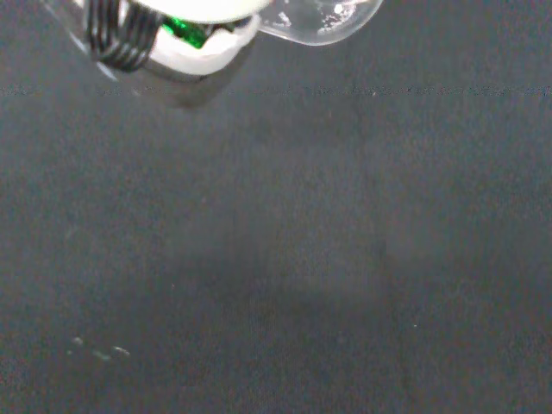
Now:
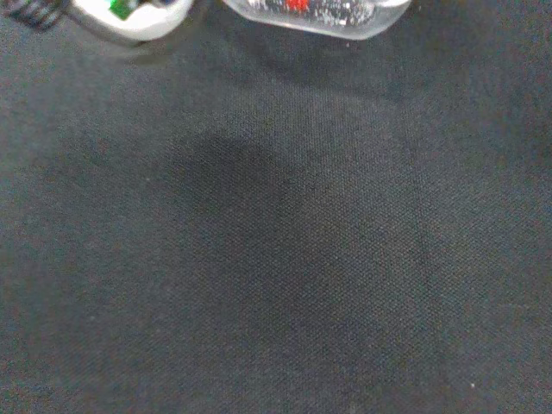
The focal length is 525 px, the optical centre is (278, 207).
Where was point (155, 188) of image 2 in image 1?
[207, 201]
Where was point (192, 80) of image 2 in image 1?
[228, 130]
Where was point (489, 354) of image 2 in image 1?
[429, 307]
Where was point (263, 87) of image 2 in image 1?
[276, 135]
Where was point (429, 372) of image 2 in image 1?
[391, 318]
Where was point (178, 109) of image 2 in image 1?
[219, 149]
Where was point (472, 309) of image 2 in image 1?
[417, 279]
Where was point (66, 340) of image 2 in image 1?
[155, 298]
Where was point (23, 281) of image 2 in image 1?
[123, 261]
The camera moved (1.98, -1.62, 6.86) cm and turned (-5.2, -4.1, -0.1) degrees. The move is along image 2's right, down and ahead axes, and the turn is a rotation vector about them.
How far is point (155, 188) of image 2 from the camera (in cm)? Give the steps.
Match in image 1: (207, 201)
Lens distortion: small
Corrected for the turn = (207, 201) rotated by (5.2, 4.1, 0.1) degrees = (245, 153)
Disparity in x = 245 - 155 = 90 px
Pixels from centre = 245 - 278 = -33 px
Depth = (focal length * move right - pixels from centre * move ahead) / disparity = (525 * 1.98 - (-33) * 6.86) / 90 = (1039.5 - (-226.38)) / 90 = 1265.88 / 90 = 14.1 cm
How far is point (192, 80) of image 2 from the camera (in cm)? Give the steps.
Match in image 1: (228, 130)
Lens distortion: small
Corrected for the turn = (228, 130) rotated by (5.2, 4.1, 0.1) degrees = (265, 81)
Disparity in x = 265 - 192 = 73 px
Pixels from centre = 265 - 278 = -13 px
Depth = (focal length * move right - pixels from centre * move ahead) / disparity = (525 * 1.98 - (-13) * 6.86) / 73 = (1039.5 - (-89.18)) / 73 = 1128.68 / 73 = 15.5 cm
